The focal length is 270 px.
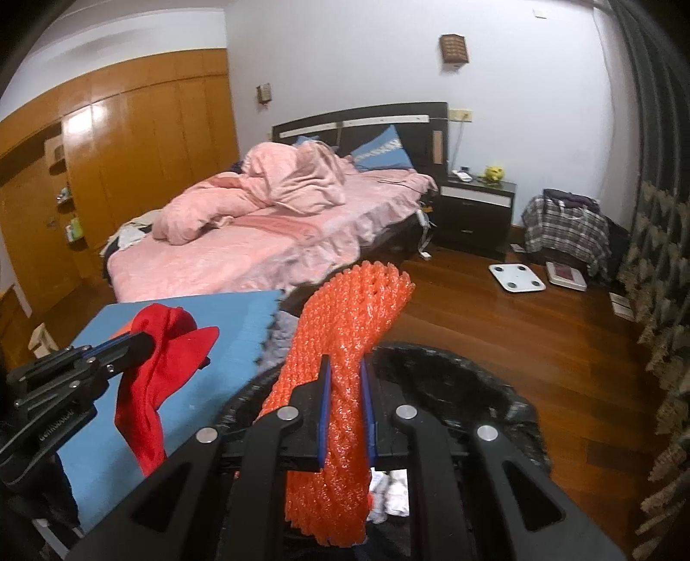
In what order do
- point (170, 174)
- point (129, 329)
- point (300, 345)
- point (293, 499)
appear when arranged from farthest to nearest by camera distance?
point (170, 174), point (129, 329), point (300, 345), point (293, 499)

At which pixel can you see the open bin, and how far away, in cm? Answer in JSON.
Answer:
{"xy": [475, 389], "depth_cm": 28.4}

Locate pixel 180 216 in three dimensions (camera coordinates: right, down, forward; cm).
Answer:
(-70.4, -33.2, 93.8)

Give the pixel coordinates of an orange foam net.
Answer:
[345, 345]

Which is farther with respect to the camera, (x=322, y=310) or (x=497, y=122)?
(x=497, y=122)

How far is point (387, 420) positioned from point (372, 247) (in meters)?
1.216

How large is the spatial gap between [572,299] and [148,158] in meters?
4.086

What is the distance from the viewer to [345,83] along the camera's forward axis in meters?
1.823

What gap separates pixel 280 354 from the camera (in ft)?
1.626

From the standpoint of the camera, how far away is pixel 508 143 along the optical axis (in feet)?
4.475

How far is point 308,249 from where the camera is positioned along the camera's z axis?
3.159 feet

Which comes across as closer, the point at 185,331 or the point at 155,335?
the point at 155,335

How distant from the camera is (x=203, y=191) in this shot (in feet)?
3.481

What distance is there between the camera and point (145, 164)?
2149 mm

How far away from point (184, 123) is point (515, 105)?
3.476m

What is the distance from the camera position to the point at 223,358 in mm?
360

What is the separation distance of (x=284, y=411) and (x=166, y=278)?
87.3 centimetres

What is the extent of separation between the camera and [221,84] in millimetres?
2442

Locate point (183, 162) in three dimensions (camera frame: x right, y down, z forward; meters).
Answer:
(-2.021, -1.655, 2.560)
